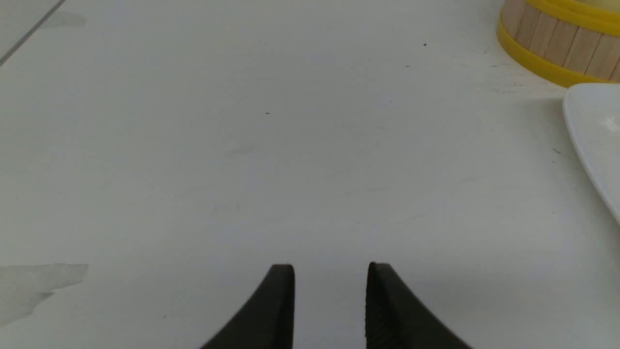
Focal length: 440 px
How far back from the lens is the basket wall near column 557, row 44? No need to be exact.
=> Around 37 cm
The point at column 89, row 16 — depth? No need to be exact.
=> Around 51 cm
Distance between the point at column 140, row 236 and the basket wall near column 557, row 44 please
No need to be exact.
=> Around 36 cm
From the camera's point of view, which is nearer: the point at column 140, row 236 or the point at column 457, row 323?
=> The point at column 457, row 323
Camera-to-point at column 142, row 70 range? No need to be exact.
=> Around 42 cm
